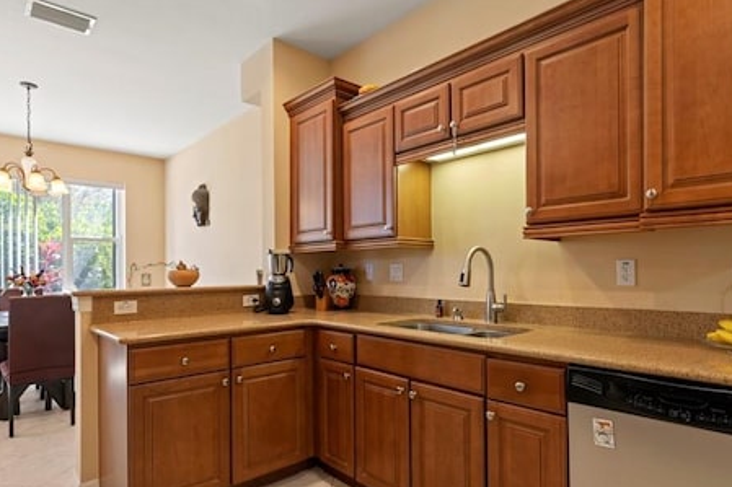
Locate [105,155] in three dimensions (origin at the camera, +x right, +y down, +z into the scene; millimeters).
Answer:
(-3344, -1117, 5794)

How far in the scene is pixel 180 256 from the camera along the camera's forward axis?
589 cm

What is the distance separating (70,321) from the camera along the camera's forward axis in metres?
3.26

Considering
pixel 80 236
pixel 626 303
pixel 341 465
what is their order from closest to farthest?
1. pixel 626 303
2. pixel 341 465
3. pixel 80 236

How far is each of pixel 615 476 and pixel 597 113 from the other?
51.0 inches

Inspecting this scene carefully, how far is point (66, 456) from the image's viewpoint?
8.95 ft

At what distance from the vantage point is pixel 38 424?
3293 millimetres

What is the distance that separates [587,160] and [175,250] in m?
5.46

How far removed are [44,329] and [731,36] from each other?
4.03m

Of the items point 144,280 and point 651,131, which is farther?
point 144,280

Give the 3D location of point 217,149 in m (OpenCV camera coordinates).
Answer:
(-1.69, -1.07, 5.17)

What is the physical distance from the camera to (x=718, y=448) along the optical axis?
1.16 m

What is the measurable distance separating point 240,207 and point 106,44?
1.91m

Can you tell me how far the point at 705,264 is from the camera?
1.76m

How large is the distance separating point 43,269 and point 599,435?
5.92 meters

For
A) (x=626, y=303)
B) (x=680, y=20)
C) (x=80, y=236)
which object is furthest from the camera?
(x=80, y=236)

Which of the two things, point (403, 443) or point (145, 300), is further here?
point (145, 300)

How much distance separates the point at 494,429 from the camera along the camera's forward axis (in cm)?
166

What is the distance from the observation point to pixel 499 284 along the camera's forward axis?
2.38m

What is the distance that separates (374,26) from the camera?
3.07 metres

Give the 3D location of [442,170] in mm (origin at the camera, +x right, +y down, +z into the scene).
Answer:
(445, -423, 2664)

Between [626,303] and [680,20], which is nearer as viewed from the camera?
[680,20]

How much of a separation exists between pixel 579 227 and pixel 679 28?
0.72m
